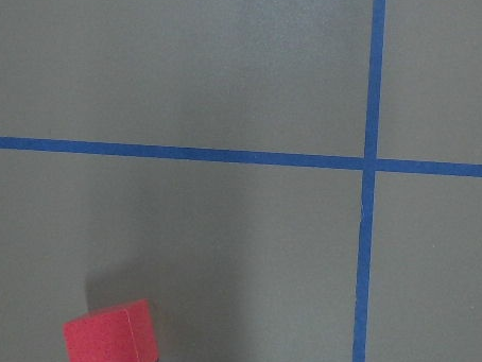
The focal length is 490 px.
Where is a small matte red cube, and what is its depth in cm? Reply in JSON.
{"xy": [110, 342], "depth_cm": 35.2}
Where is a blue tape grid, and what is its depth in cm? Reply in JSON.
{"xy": [369, 164], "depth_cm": 40.1}
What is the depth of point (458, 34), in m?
0.402
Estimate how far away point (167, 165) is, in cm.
41.0
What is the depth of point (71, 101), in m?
0.417
